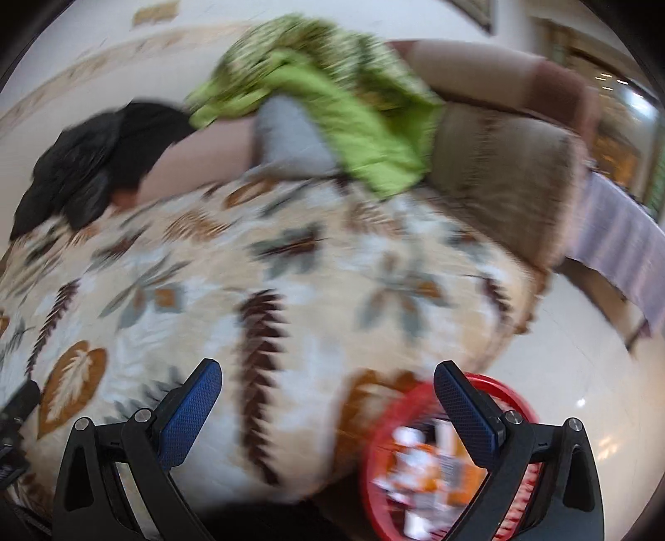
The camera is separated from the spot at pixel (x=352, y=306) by 12.3 inches.
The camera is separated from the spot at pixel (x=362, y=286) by 13.4 inches.
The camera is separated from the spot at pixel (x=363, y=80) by 23.3 inches.
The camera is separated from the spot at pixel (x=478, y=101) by 18.0 inches.
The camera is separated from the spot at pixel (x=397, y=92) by 23.5 inches.
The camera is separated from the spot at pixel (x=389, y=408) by 9.1 inches.
